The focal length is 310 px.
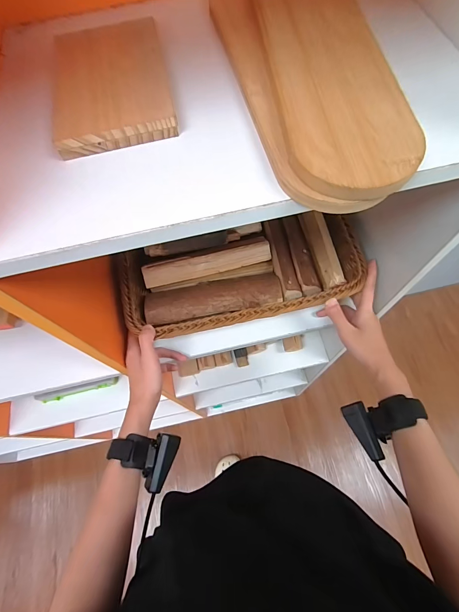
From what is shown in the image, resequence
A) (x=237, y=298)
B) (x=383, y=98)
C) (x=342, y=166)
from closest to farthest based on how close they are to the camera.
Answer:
(x=342, y=166) < (x=383, y=98) < (x=237, y=298)

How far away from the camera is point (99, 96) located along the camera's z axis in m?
0.234

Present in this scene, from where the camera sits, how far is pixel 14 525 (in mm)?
1196

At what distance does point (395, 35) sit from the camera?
0.913ft

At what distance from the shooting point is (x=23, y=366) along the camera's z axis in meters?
0.612

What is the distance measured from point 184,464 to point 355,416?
104.8 cm

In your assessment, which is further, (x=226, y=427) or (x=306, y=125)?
(x=226, y=427)

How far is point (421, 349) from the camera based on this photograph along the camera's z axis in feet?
4.610

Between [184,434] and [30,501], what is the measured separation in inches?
24.97

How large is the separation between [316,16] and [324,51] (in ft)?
0.156

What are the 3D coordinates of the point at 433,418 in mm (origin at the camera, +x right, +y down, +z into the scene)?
(851, 470, 1305)

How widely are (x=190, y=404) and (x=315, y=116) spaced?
3.172 ft

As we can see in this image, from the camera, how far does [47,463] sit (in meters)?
1.284

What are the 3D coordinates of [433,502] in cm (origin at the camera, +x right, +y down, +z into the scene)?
(20.1, 19.4, 30.9)

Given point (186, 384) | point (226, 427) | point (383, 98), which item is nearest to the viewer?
point (383, 98)

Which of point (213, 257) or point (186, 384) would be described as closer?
point (213, 257)

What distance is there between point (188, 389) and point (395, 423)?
0.502 metres

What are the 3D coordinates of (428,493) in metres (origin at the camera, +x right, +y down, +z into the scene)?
(0.200, 0.188, 0.315)

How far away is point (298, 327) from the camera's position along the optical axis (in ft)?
1.579

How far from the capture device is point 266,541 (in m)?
0.289

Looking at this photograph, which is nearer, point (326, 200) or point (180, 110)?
point (326, 200)

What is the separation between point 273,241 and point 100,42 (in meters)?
0.300

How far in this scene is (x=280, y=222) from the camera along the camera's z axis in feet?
1.641
